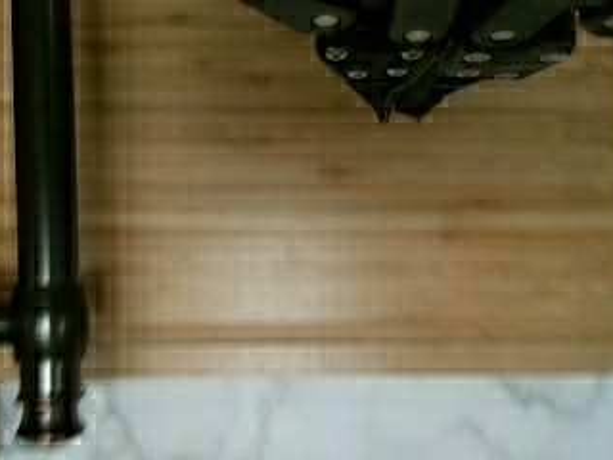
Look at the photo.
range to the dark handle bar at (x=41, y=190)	8.5in
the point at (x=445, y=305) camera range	11.4in
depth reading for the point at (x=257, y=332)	11.2in
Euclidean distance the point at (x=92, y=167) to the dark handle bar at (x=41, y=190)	2.7in
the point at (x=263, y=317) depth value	11.2in
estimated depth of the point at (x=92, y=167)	11.1in
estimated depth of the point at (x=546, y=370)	11.4in
